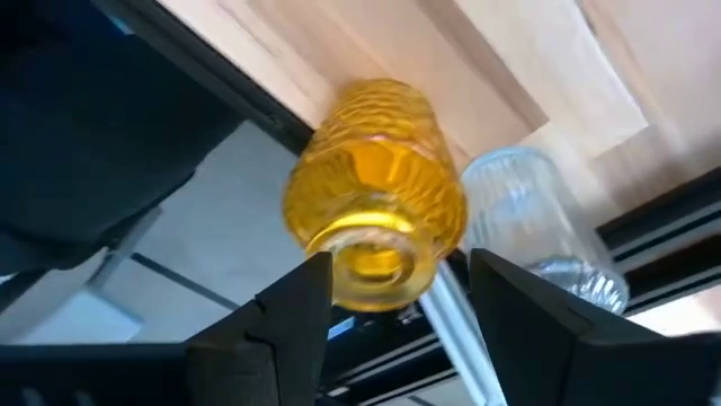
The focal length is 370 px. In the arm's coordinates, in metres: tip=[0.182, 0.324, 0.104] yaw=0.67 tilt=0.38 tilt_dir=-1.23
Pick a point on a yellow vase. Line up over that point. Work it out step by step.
Yellow vase: pixel (374, 202)
Where the gripper would land: (403, 243)
Gap right in the image ≈ -0.010 m
Gap up in the image ≈ 0.010 m
Image right, in the arm's axes = (cos(yaw), sin(yaw)) = (cos(0.67), sin(0.67)) = (0.784, 0.621)
Image up, in the arm's axes = (-sin(yaw), cos(yaw)) = (-0.621, 0.784)
Move = gap right * image right + gap up * image up = -0.010 * (0.784, 0.621) + 0.010 * (-0.621, 0.784) = (-0.014, 0.002) m
Target = tip + move = (0.182, 0.324) + (-0.014, 0.002) = (0.168, 0.326) m
Distance to move = sqrt((-0.014)^2 + 0.002^2) = 0.014 m
Lined up to begin with (within 0.02 m)? 0.014 < 0.02, so yes
